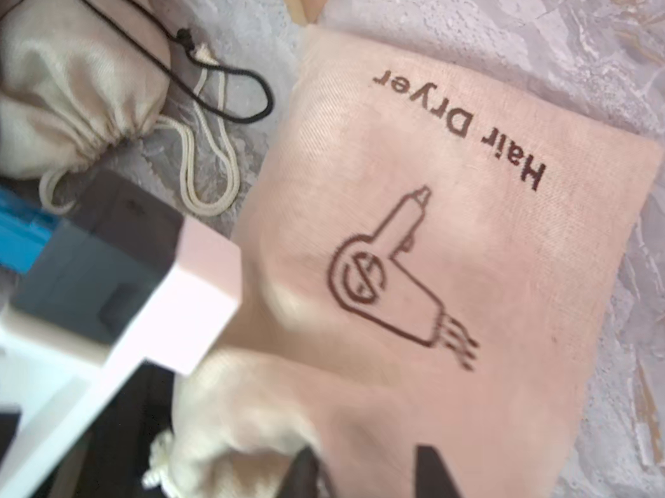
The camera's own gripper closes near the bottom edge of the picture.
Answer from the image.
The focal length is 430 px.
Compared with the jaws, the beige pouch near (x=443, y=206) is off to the right.
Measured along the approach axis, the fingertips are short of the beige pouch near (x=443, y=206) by 16.5 centimeters.
